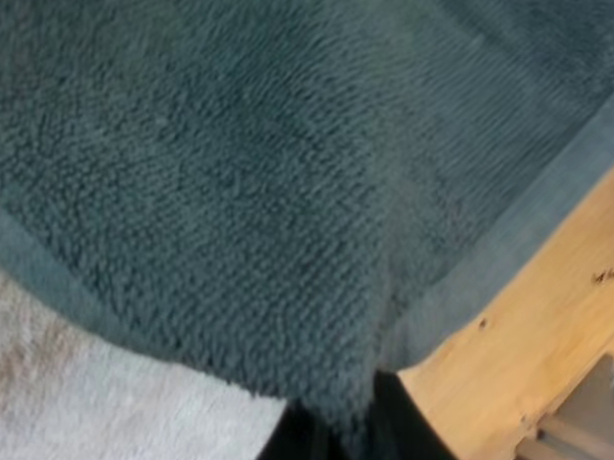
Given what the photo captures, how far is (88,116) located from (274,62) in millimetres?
38

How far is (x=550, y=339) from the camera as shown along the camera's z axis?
31.5cm

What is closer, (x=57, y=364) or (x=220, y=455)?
(x=57, y=364)

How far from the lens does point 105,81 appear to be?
119 mm

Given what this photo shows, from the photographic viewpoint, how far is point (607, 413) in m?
0.35

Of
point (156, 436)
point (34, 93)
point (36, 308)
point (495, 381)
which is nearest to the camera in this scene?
point (34, 93)

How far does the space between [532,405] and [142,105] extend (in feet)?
0.88

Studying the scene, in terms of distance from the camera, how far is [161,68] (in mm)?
124

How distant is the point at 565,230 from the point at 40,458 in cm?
24.9

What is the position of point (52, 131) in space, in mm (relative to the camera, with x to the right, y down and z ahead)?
(-46, -18, 114)

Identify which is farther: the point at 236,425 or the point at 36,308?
the point at 236,425

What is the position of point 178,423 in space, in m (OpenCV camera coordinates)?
(-0.044, 0.067, 0.215)

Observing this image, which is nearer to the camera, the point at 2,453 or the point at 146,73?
the point at 146,73

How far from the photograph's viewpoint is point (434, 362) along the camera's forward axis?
275mm

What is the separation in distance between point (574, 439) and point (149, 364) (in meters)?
0.25

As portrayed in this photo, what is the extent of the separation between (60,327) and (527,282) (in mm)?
211

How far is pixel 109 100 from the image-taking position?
118 millimetres

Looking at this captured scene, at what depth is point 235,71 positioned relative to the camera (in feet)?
0.42

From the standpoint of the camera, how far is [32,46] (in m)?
0.11

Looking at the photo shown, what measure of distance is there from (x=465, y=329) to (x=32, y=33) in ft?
0.73

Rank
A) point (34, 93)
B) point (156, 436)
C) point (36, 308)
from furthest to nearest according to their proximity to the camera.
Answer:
point (156, 436) → point (36, 308) → point (34, 93)

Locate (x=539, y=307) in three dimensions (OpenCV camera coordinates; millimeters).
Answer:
(115, 39, 306)

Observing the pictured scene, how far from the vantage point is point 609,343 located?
1.124 ft
